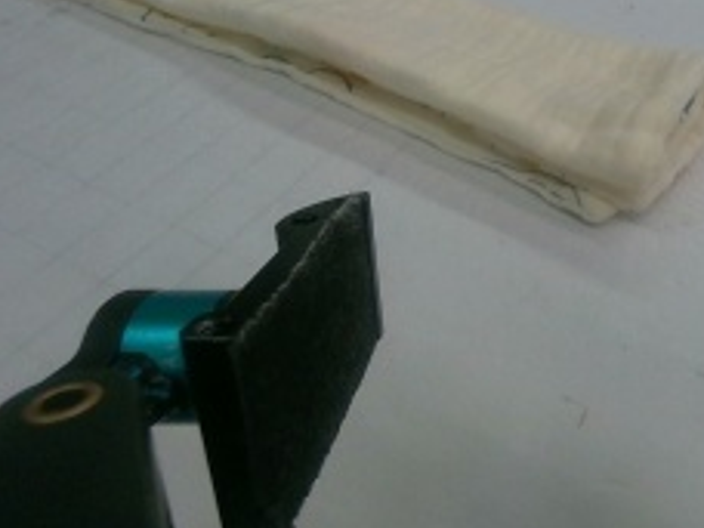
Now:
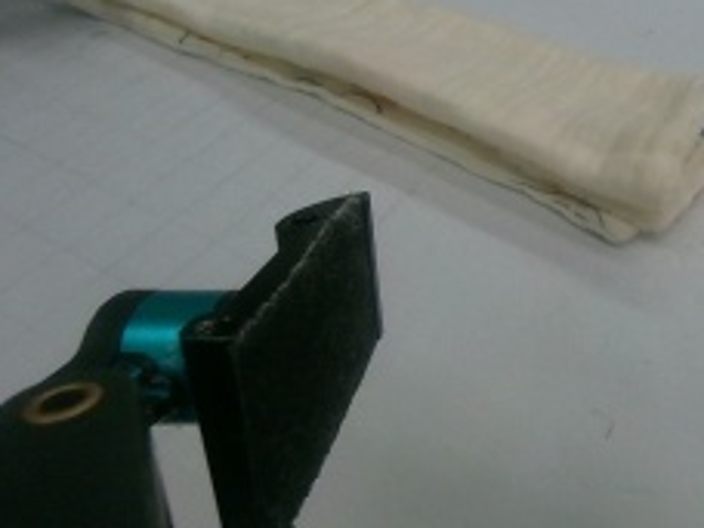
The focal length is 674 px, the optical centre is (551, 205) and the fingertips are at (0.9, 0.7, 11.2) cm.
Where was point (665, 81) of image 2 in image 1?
[648, 56]
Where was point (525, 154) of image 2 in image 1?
[501, 132]
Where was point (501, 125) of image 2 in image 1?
[477, 101]
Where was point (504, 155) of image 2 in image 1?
[479, 133]
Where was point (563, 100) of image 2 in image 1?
[542, 76]
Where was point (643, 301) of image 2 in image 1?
[621, 283]
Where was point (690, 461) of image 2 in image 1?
[667, 449]
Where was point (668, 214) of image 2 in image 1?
[649, 193]
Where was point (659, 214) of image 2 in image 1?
[639, 193]
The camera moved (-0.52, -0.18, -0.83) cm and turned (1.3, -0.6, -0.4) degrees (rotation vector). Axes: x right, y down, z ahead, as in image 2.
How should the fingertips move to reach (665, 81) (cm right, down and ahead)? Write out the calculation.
Same point in image 1: (648, 56)
Lens distortion: small
Without the rotation = (648, 56) rotated by (-1.3, 0.6, 0.4) degrees = (656, 72)
Shift in x = 656 - 665 = -9 px, too small to triangulate
Depth by eye ≈ 24.3 cm
Right of the camera = (x - centre x) * depth / focal length = (665 - 551) * 24.3 / 674 = 4.1 cm
Down from the camera = (y - centre y) * depth / focal length = (81 - 205) * 24.3 / 674 = -4.5 cm
From the fingertips = (right, down, depth) - fingertips = (4.1, -4.5, 24.3) - (0.9, 0.7, 11.2) = (3.2, -5.2, 13.1) cm
Would closing now pinch that exact spot? no
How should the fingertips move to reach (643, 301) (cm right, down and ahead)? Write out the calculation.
Same point in image 1: (621, 283)
Lens distortion: small
Without the rotation = (621, 283) rotated by (-1.3, 0.6, 0.4) degrees = (628, 299)
Shift in x = 628 - 643 = -15 px
Pixels from centre = 628 - 551 = 77 px
Depth = (focal length * move right - pixels from centre * move ahead) / shift = (674 * (-0.52) - 77 * (-0.83)) / (-15) = (-350.48 - (-63.91)) / (-15) = -286.57 / (-15) = 19.1 cm
Right of the camera = (x - centre x) * depth / focal length = (643 - 551) * 19.1 / 674 = 2.6 cm
Down from the camera = (y - centre y) * depth / focal length = (301 - 205) * 19.1 / 674 = 2.7 cm
From the fingertips = (right, down, depth) - fingertips = (2.6, 2.7, 19.1) - (0.9, 0.7, 11.2) = (1.7, 2.0, 7.9) cm
Would closing now pinch that exact spot? no
